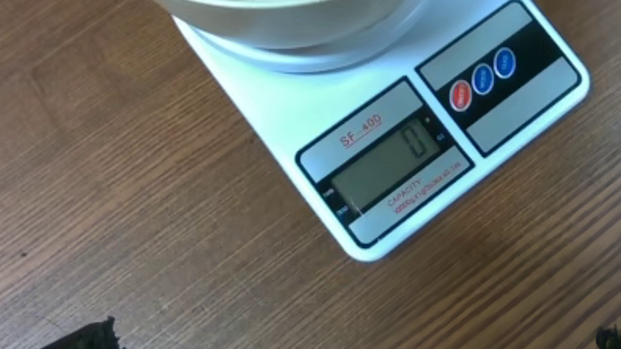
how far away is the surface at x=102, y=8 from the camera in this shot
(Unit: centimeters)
29.7
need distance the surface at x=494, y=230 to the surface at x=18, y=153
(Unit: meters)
0.247
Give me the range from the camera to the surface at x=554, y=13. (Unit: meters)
0.271
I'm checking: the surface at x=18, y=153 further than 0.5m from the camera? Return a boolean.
False
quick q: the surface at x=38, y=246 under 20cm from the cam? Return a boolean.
False
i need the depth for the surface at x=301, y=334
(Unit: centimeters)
24.5
